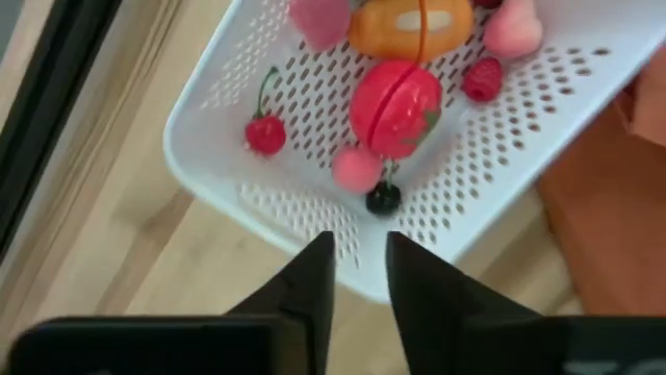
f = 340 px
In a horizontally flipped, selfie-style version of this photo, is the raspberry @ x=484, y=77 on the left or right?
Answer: left
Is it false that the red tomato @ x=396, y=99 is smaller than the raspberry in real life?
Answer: yes
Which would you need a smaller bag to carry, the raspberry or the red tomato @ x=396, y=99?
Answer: the raspberry
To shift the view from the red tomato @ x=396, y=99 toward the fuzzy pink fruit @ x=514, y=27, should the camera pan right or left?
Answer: right
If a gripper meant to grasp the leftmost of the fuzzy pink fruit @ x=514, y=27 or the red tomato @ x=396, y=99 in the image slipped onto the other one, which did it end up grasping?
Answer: the fuzzy pink fruit
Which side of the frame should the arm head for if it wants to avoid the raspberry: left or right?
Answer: left
